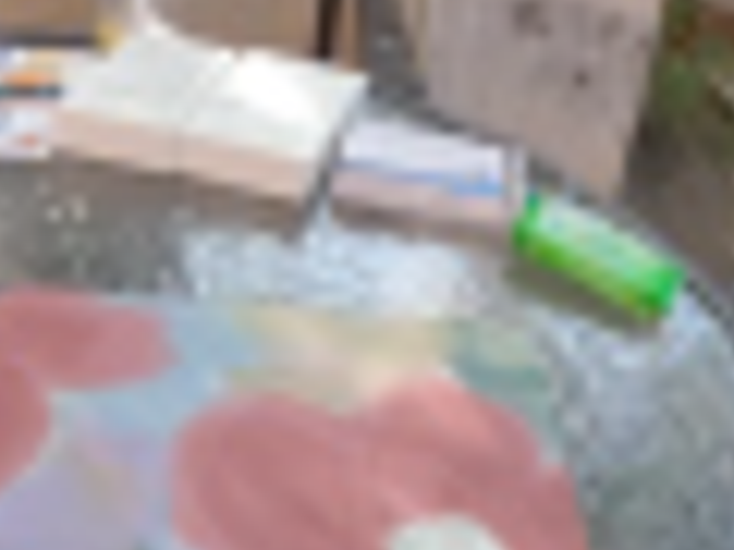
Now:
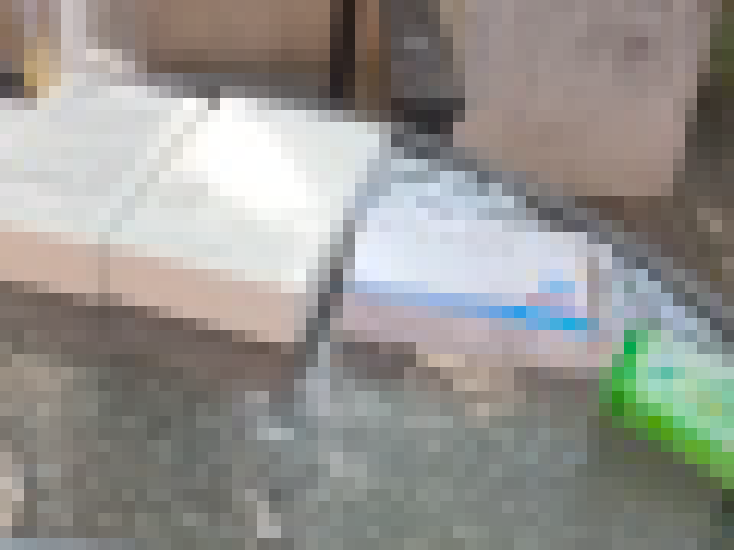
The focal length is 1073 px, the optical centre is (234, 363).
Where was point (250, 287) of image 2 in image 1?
[276, 160]
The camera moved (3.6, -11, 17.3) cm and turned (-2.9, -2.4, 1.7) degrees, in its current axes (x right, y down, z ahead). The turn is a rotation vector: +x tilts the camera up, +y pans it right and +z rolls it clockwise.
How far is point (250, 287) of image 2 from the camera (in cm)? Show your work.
In image 1: (276, 160)
Lens distortion: small
Without the rotation = (276, 160) rotated by (2.9, 2.4, -1.7) degrees = (315, 101)
Parallax in y = 101 - 287 = -186 px
Pixels from centre = 101 - 363 = -262 px
Depth = (focal length · move down - pixels from centre · move ahead) / parallax = (1073 · (-11) - (-262) · 17.3) / (-186) = (-11803 - (-4532.6)) / (-186) = -7270.4 / (-186) = 39.1 cm
